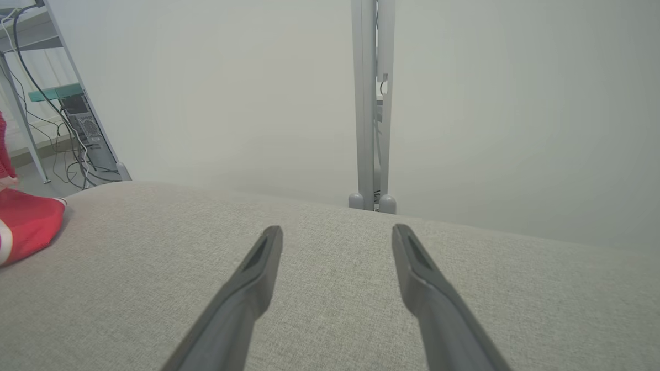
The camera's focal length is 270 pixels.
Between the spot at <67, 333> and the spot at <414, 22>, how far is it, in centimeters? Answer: ~59.6 cm
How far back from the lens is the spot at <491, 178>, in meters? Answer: ~0.529 m
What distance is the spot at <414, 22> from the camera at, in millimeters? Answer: ~478 mm
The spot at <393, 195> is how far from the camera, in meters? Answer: ~0.641 m
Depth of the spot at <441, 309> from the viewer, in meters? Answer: ~0.068 m
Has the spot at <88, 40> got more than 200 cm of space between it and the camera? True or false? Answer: False
